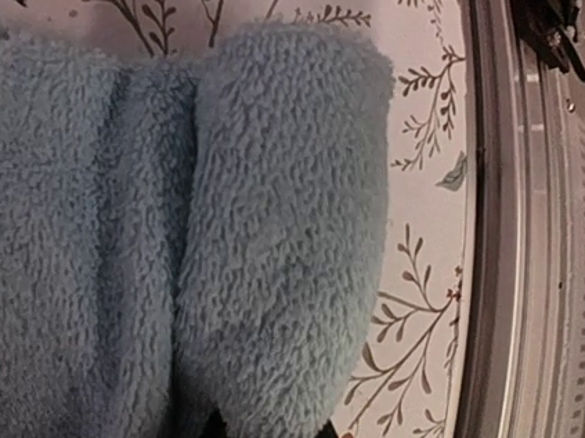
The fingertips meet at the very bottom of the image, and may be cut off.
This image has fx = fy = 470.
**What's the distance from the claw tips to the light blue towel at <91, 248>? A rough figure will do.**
Looks like 0.05 m.

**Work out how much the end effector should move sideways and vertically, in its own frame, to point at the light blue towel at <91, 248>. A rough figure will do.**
Move the gripper 0.03 m left and 0.04 m up.

